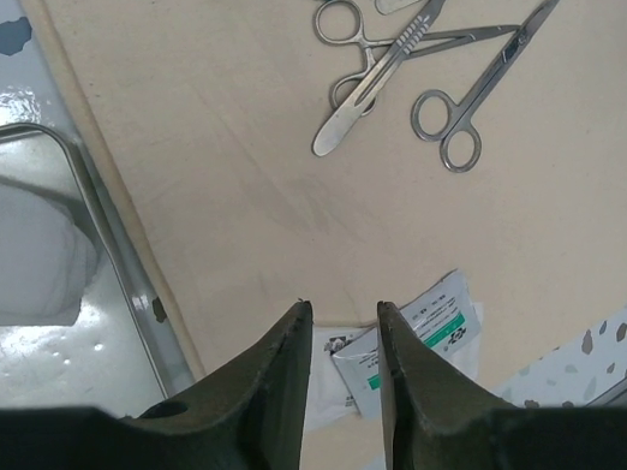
Prompt: To get my fingers lined up with the cloth at (36, 257), which way and how far do I move sideways? A rough figure will do.
Response: left 12 centimeters

Prompt: What advance is still needed to bring the fingertips level with the cloth at (36, 257)? A rough figure will do.
Response: 3 centimeters

